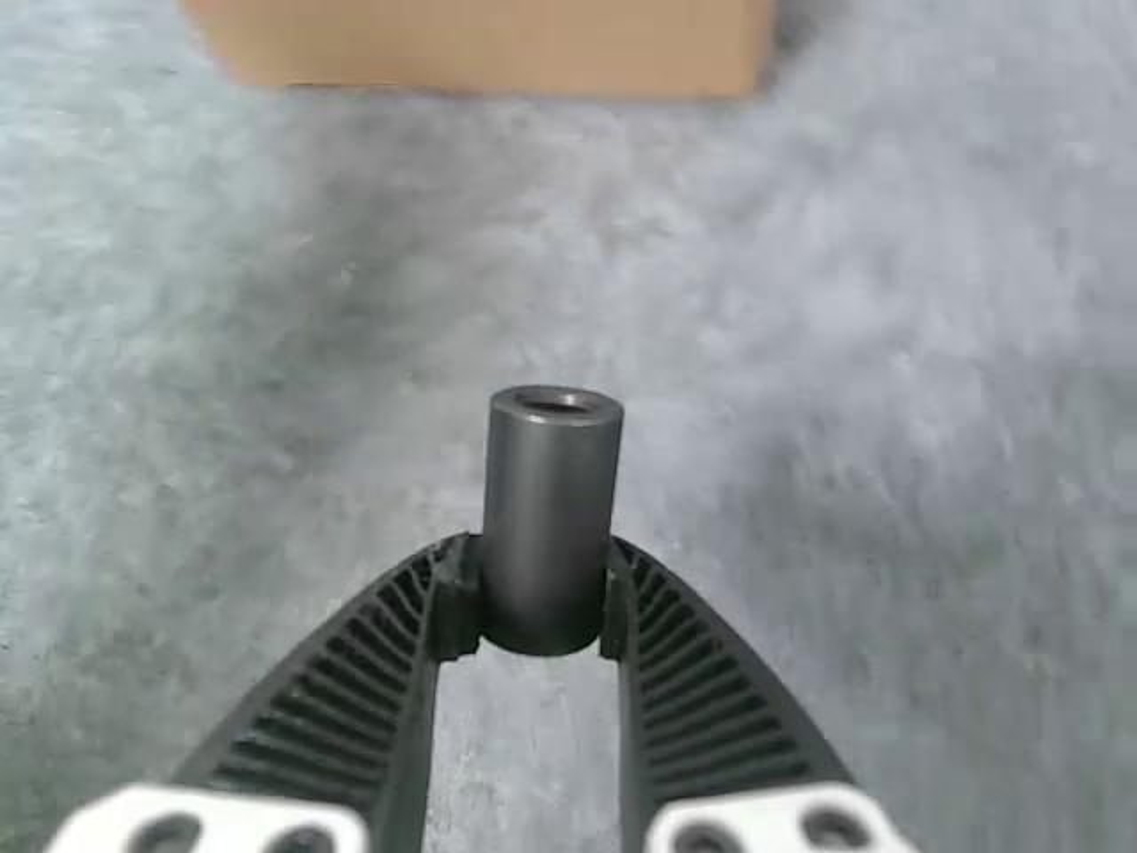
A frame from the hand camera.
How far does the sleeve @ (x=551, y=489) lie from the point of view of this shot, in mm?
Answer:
116 mm.
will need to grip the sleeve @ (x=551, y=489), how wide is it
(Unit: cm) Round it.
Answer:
2 cm.
